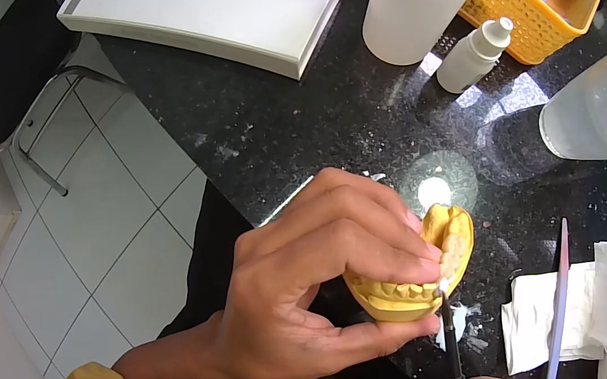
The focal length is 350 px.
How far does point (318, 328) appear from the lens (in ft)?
0.490

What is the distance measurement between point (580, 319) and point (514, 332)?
6.8 centimetres

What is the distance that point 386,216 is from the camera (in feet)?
0.451

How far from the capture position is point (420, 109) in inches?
8.19

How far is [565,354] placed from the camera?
18.1 cm

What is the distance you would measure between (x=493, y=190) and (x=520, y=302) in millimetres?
78

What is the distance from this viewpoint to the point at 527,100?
0.676 feet

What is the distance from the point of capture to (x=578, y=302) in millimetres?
187

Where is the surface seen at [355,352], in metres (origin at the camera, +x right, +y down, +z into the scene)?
(0.022, 0.075, 0.145)

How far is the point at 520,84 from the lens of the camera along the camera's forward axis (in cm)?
20.8

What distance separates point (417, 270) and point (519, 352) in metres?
0.135

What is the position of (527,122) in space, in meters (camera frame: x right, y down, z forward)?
(0.156, -0.053, 0.206)

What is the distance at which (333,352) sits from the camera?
146 mm

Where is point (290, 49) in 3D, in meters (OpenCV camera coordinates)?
(-0.009, -0.080, 0.187)

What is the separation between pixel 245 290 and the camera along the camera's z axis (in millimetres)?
131

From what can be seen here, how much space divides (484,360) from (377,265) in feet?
0.471
